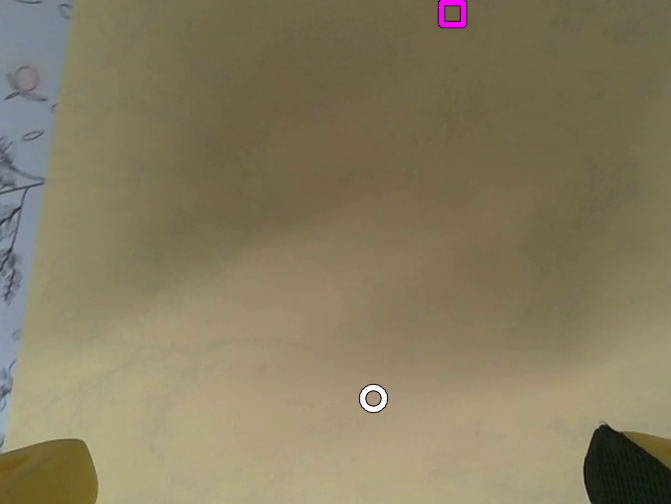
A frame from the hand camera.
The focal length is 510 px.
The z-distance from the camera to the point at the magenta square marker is 5 inches.
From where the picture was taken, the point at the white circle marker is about 6 inches away.
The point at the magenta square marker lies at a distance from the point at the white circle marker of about 4 inches.
